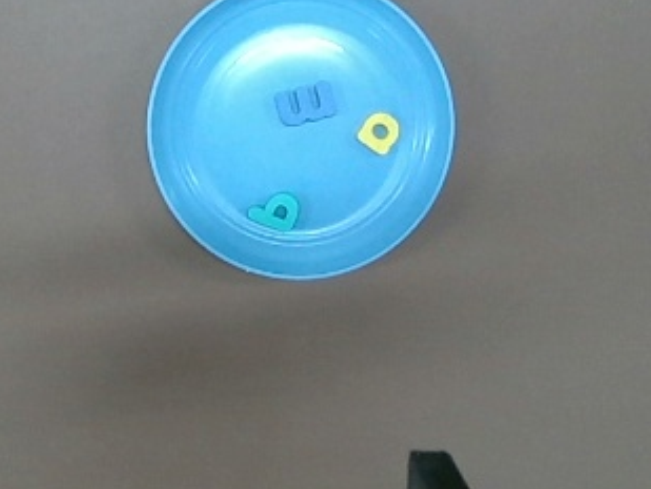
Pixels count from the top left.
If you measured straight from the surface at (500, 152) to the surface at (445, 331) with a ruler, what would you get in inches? 5.1
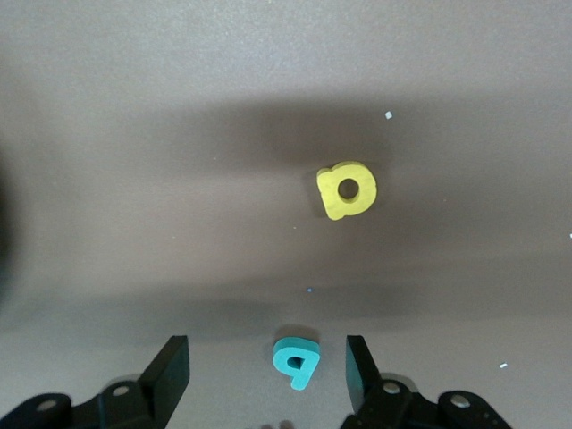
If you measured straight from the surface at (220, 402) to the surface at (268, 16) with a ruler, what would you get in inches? 8.5
